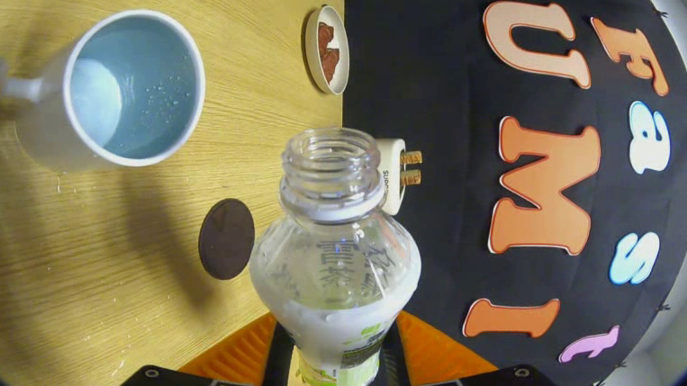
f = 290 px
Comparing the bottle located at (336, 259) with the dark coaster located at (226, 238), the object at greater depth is the dark coaster.
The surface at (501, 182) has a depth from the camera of 25 inches.
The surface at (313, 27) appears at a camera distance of 18 inches.
